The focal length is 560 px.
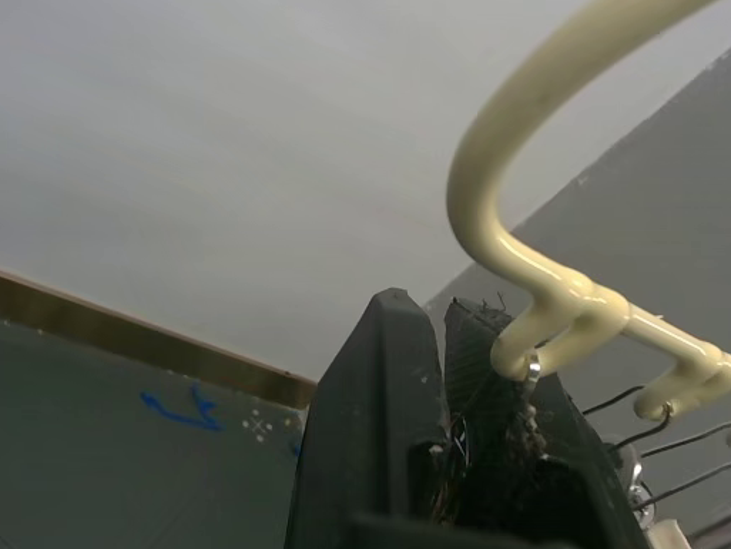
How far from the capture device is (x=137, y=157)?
0.737 meters

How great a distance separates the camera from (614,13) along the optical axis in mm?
72

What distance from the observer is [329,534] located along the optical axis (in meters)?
0.062

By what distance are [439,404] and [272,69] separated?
692mm

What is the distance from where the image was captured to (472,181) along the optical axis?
3.02 inches

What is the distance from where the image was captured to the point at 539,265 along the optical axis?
0.244ft

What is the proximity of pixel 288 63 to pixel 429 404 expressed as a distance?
0.692 m

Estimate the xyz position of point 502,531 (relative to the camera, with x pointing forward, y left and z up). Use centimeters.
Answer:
(6.4, -1.6, -2.9)

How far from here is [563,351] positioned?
0.071 meters

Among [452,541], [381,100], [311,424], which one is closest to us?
[452,541]

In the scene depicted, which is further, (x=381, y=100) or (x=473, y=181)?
(x=381, y=100)

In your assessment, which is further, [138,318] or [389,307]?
[138,318]

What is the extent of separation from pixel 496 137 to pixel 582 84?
0.043 ft

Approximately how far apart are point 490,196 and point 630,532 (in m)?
0.044

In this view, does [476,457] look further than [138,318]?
No

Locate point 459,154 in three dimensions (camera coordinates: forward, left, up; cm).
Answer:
(7.8, -1.3, 1.6)

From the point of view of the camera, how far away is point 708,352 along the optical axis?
98mm

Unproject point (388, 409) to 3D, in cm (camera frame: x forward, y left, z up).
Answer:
(6.3, -0.3, -1.5)

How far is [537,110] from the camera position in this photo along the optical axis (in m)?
0.074

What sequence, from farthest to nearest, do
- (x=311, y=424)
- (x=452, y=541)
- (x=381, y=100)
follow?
(x=381, y=100)
(x=311, y=424)
(x=452, y=541)

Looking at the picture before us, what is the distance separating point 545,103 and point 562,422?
41mm

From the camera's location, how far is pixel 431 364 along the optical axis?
0.070 meters

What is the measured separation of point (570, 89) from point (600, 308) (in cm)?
2.9
